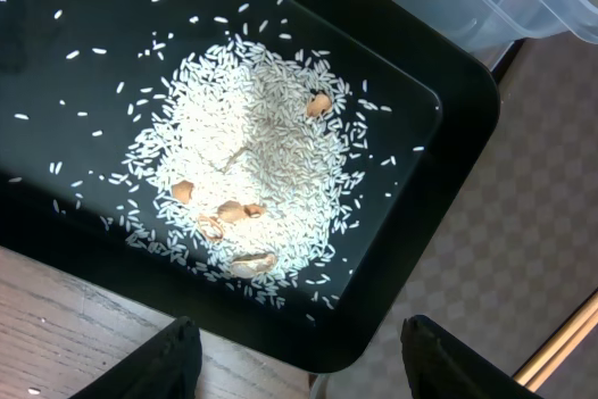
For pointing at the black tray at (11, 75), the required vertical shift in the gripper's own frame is up.
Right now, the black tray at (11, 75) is 20.2 centimetres from the gripper tips.
